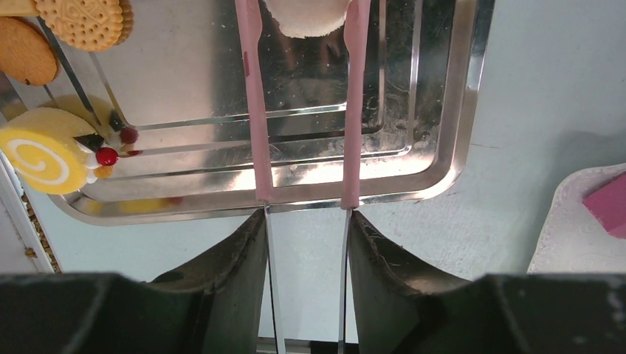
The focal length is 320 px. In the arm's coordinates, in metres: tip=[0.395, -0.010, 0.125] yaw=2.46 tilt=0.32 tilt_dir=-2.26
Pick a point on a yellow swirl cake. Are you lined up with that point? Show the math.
Yellow swirl cake: pixel (41, 159)
Going straight down, the gripper lands at: (311, 122)
Offset right in the picture ≈ -0.190 m
Offset up in the picture ≈ -0.011 m
Picture right, in the arm's axes = (cos(yaw), sin(yaw)) = (cos(2.46), sin(2.46)) = (-0.777, 0.630)
Picture up, in the arm's axes = (-sin(yaw), cos(yaw)) = (-0.630, -0.777)
Move = offset right × picture right + offset up × picture up = -0.190 × (-0.777, 0.630) + (-0.011) × (-0.630, -0.777) = (0.155, -0.111) m
Target = tip + move = (0.395, -0.010) + (0.155, -0.111) = (0.550, -0.121) m
Length of the move = √(0.155² + (-0.111)²) = 0.191 m
Lined up (within 0.02 m)? 0.191 ≥ 0.02, so no
